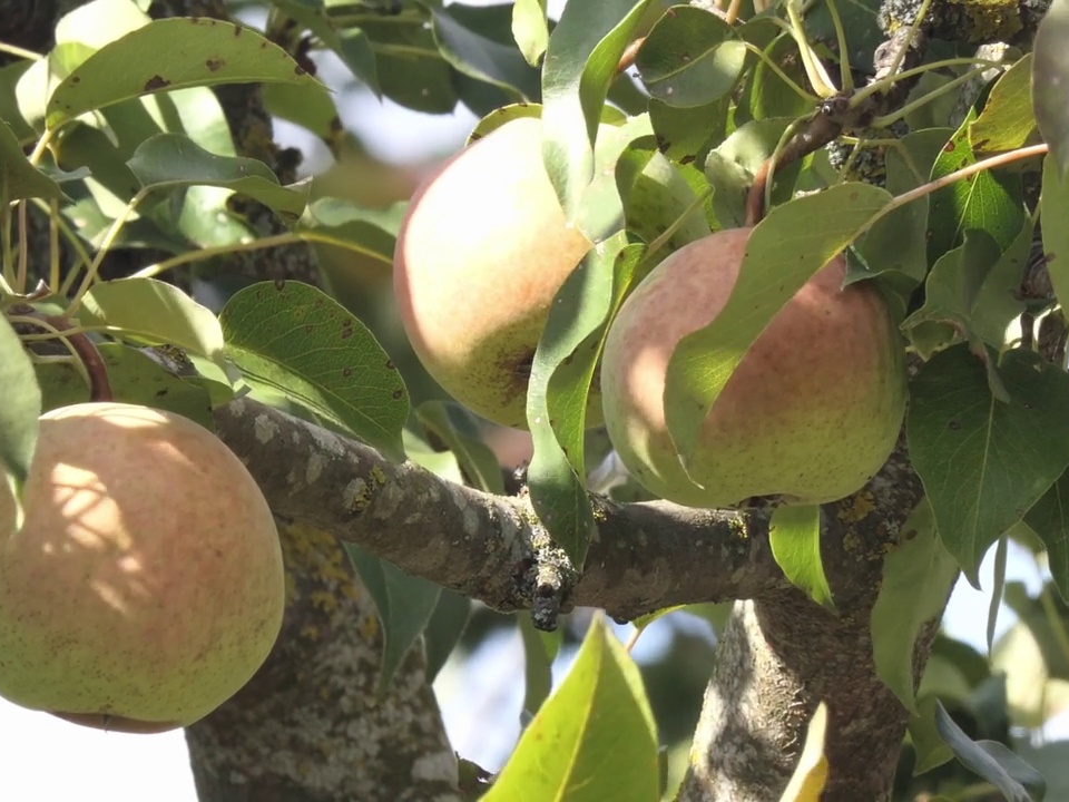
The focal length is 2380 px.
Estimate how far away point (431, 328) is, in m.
0.581
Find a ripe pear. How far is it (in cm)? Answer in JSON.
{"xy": [119, 571], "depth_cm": 49.7}
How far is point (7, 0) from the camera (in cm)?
84.9
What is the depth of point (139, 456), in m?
0.511
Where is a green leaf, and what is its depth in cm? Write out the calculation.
Pixel: (570, 391)
Edge pixels: (556, 543), (592, 248)
Size in pixels = √((592 - 556)² + (543 - 248)²) = 297 px
Physical size ≈ 6.6 cm
Depth = focal length × physical size / size in pixels = 2380 × 6.6 / 297 = 52.9 cm
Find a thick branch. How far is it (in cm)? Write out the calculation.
Pixel: (494, 524)
Edge pixels: (221, 434), (781, 584)
Size in pixels = √((781 - 221)² + (584 - 434)²) = 580 px
Physical size ≈ 15.2 cm
Depth = focal length × physical size / size in pixels = 2380 × 15.2 / 580 = 62.4 cm
